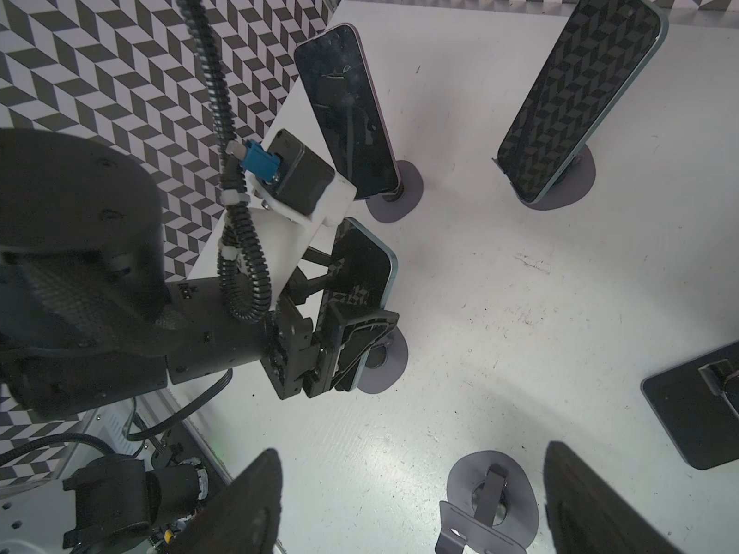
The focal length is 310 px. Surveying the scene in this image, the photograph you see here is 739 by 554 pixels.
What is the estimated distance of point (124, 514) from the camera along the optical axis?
0.345m

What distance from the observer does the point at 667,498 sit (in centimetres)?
22.9

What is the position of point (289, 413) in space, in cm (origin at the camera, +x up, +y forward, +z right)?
(-16.8, 40.5, -10.2)

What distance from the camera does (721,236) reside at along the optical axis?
0.259 m

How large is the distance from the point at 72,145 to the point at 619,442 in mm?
395

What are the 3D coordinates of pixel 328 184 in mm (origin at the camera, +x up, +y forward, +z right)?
(51, 188, -23)

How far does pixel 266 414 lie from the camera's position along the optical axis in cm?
42.1

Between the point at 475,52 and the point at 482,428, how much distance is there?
17.95 inches

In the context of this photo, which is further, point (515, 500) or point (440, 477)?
point (440, 477)

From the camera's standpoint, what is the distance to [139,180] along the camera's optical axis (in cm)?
13.0

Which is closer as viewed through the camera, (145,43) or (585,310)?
(585,310)

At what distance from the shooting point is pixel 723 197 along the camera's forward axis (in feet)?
0.875

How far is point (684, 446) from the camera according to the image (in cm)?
23.0

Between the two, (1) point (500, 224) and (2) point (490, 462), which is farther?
(1) point (500, 224)

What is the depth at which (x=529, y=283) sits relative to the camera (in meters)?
0.319

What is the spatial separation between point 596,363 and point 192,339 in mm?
328

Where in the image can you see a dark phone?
(366, 268)

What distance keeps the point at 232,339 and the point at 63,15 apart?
479mm
